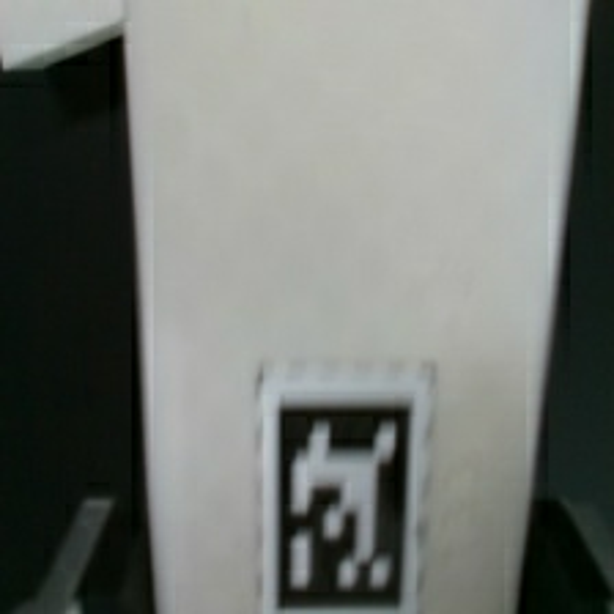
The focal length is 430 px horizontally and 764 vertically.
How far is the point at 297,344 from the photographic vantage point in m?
0.063

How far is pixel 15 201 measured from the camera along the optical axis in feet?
0.731

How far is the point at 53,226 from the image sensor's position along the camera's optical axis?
0.740 ft

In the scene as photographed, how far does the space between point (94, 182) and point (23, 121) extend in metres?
0.037

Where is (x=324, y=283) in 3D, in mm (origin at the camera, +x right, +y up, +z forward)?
(2, 1, 61)

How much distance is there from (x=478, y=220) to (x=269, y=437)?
34 millimetres

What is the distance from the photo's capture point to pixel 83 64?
0.701ft

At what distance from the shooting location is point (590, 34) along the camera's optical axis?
0.709 feet

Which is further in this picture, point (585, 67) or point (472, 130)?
point (585, 67)

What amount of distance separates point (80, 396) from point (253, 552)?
8.26 inches

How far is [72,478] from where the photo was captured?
0.248 meters

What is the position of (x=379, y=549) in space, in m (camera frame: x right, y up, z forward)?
(0.011, -0.022, 0.069)

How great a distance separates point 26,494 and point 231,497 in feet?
0.804

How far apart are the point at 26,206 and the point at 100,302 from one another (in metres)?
0.045

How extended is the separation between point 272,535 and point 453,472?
0.029 meters

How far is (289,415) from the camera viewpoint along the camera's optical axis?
65 millimetres

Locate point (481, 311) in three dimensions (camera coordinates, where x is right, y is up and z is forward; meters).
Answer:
(0.022, -0.001, 0.055)

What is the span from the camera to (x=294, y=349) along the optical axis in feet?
0.208

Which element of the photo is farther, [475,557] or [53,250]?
[53,250]

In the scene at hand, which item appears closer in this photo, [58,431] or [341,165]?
[341,165]

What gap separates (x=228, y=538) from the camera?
0.064m
